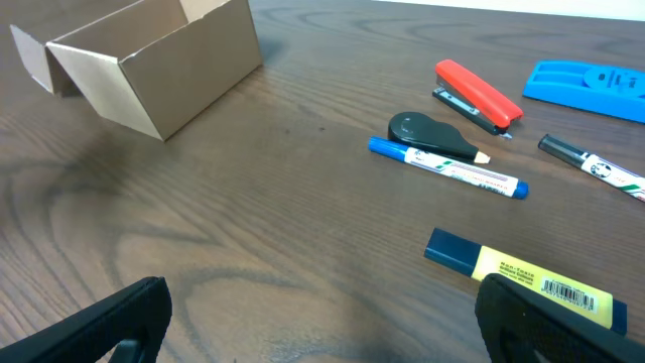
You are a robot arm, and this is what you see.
what correction lines the end effector up with the blue whiteboard duster? horizontal and vertical
[inches]
Right 10.4 inches, up 0.8 inches.
In this image, is the blue pen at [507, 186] less than 13 inches from the tips of the fingers?
Yes.
What's the horizontal offset of the red stapler from the tool tip in this view in inches?
Right 5.7 inches.
The yellow highlighter, left or right of the fingertips, and how much in inches?
Right 3.8 inches.
